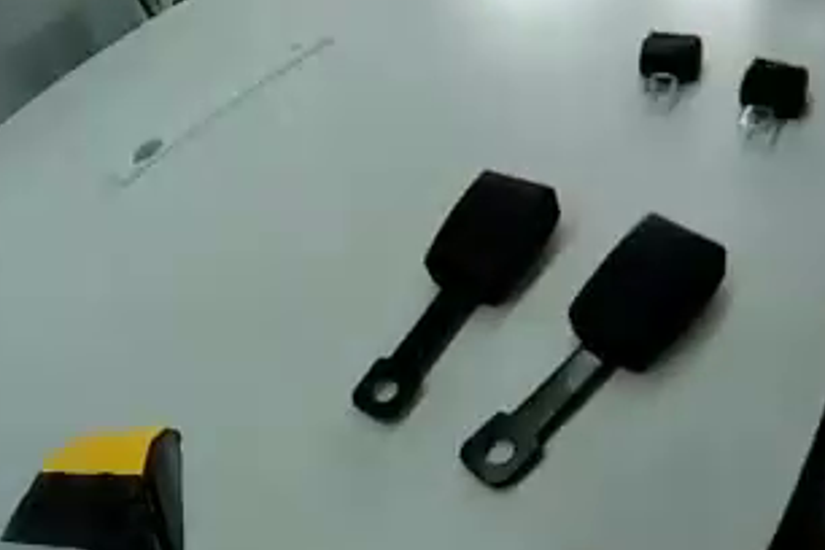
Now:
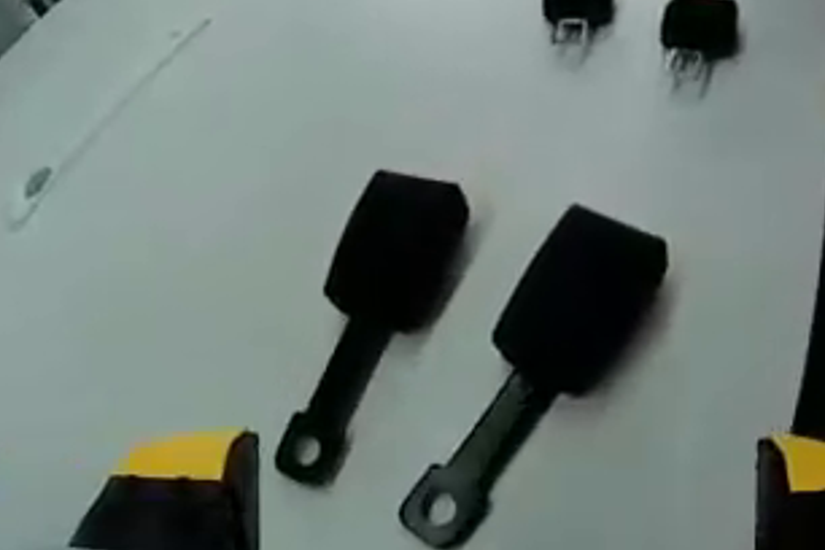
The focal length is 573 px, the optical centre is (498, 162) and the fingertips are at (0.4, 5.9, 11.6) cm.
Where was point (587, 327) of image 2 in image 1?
[651, 315]
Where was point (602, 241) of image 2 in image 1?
[672, 243]
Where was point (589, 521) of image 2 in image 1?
[633, 477]
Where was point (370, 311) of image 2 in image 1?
[461, 284]
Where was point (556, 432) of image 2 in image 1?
[613, 400]
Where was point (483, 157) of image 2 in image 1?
[575, 175]
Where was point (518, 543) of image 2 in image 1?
[569, 488]
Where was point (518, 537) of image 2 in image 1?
[569, 483]
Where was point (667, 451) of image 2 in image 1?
[710, 426]
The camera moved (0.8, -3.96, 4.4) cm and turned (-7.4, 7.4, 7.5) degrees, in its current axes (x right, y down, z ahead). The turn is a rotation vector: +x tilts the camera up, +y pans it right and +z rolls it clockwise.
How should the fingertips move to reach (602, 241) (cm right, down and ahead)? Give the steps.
Match in image 1: (672, 243)
Lens distortion: small
Corrected for the turn = (672, 243) rotated by (7.4, -7.4, -7.5) degrees = (597, 150)
Parallax in y = 150 - 241 = -91 px
Pixels from centre = 150 - 162 = -12 px
Depth = (focal length * move down - pixels from centre * move ahead) / parallax = (573 * (-3.96) - (-12) * 4.4) / (-91) = (-2269.08 - (-52.8)) / (-91) = -2216.28 / (-91) = 24.4 cm
Right of the camera = (x - centre x) * depth / focal length = (602 - 498) * 24.4 / 573 = 4.4 cm
Down from the camera = (y - centre y) * depth / focal length = (241 - 162) * 24.4 / 573 = 3.4 cm
Offset = (right, down, depth) - fingertips = (4.4, 3.4, 24.4) - (0.4, 5.9, 11.6) = (4.0, -2.5, 12.8) cm
Would the fingertips close on that exact spot? no
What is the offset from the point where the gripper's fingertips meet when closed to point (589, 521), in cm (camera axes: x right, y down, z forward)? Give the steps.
Match in image 1: (633, 477)
Lens distortion: too large to triangulate
Estimated depth ~ 18.6 cm
Right of the camera ~ 3.4 cm
Down from the camera ~ 13.7 cm
Offset = (right, down, depth) - fingertips = (3.4, 13.7, 18.6) - (0.4, 5.9, 11.6) = (3.0, 7.8, 7.0) cm
Would the fingertips close on that exact spot? no
